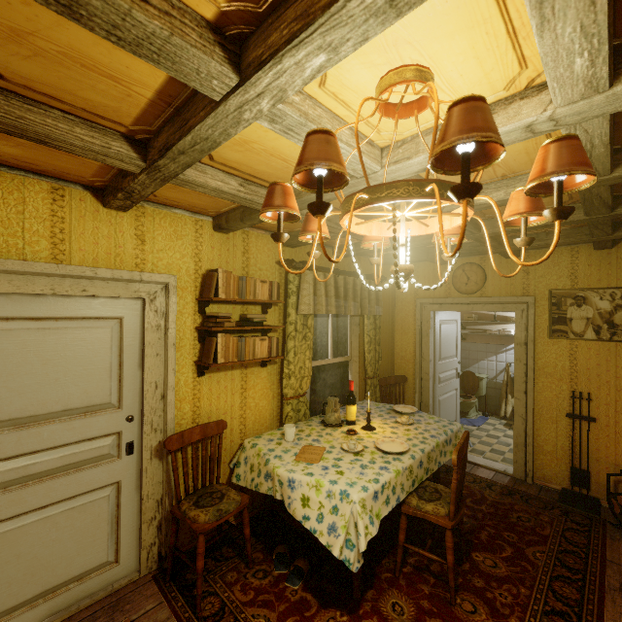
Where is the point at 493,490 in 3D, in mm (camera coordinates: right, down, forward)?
(2143, 2109, 3658)

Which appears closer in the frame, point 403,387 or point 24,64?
point 24,64

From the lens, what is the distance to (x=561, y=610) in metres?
2.17

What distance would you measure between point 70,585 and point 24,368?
1551 millimetres

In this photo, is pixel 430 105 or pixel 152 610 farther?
pixel 152 610

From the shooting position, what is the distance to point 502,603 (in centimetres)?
223

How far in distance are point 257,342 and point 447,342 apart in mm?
3608

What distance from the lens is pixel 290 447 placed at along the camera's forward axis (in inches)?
108

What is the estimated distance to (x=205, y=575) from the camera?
242 centimetres

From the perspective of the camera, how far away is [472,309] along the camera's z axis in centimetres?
434

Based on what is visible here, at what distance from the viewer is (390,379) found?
471cm

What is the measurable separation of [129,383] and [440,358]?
4.34 meters

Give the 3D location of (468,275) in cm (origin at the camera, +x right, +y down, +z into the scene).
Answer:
(223, -50, 439)

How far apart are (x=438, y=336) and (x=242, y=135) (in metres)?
4.33

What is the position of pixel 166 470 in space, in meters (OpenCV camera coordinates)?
(-1.16, 1.28, 2.49)

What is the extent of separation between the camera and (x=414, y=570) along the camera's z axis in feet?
8.21

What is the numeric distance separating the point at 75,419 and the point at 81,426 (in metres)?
0.06

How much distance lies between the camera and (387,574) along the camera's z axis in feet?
8.05

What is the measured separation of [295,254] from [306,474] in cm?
226

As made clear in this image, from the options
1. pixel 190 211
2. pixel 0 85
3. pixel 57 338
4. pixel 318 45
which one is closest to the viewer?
pixel 318 45

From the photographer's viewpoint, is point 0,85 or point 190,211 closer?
point 0,85

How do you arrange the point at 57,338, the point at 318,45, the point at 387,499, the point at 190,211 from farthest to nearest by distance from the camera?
the point at 190,211
the point at 387,499
the point at 57,338
the point at 318,45

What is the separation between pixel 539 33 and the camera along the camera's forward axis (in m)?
0.82
